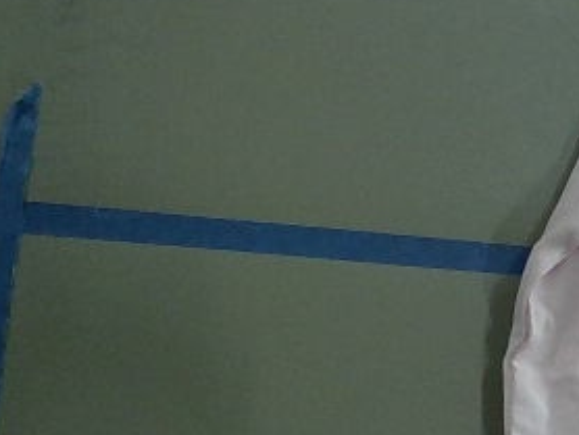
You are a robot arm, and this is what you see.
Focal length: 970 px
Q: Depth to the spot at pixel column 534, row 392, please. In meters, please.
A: 0.289 m.
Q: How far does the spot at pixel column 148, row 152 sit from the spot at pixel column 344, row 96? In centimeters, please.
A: 6.4 cm.
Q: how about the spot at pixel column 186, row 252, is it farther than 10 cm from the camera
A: Yes.
